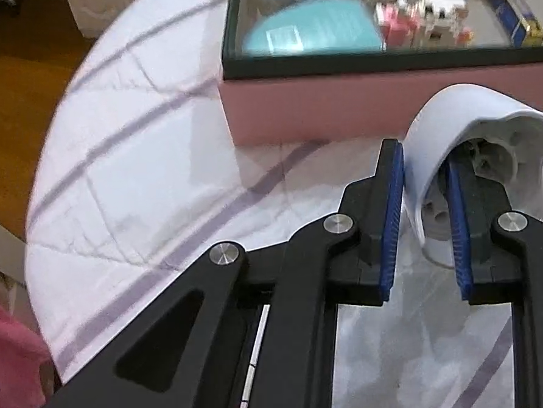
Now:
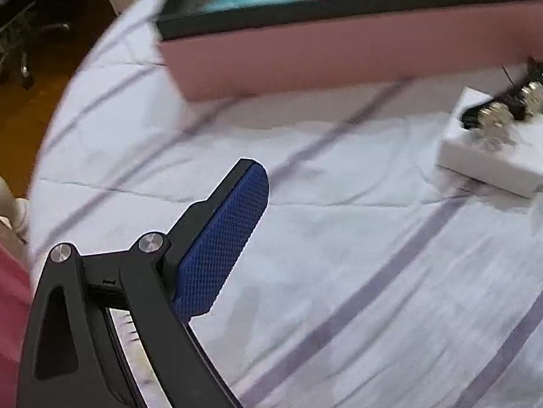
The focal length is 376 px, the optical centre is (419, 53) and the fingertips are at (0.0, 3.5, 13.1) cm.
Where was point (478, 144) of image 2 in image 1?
out of view
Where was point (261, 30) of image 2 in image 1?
[347, 78]
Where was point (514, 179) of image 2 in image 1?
out of view
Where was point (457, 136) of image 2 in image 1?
out of view
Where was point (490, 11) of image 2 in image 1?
out of view
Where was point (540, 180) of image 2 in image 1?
out of view
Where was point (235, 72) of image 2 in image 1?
[306, 118]
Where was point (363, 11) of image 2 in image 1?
[463, 64]
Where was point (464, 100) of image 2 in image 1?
out of view
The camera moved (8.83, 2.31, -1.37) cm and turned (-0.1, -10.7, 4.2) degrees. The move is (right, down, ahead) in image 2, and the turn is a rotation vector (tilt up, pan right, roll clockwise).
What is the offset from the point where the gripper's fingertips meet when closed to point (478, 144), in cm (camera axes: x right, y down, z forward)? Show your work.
Match in image 1: out of view, so can't triangulate
Depth by eye: about 16.6 cm
Right of the camera: about 2.7 cm
Down from the camera: about 4.2 cm
Offset = (right, down, depth) - fingertips = (2.7, 4.2, 16.6) - (0.0, 3.5, 13.1) = (2.7, 0.7, 3.5) cm
Between the fingers? no
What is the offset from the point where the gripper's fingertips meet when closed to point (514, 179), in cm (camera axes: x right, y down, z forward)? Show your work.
Match in image 1: out of view, so can't triangulate
Depth by eye: about 16.3 cm
Right of the camera: about 4.4 cm
Down from the camera: about 5.8 cm
Offset = (right, down, depth) - fingertips = (4.4, 5.8, 16.3) - (0.0, 3.5, 13.1) = (4.4, 2.3, 3.2) cm
Between the fingers? no
